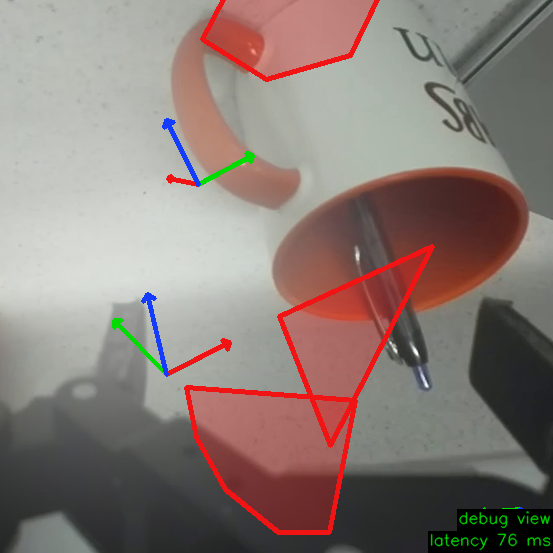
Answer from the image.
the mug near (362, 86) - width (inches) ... 3.2
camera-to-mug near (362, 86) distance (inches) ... 7.7
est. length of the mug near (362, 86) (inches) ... 4.9
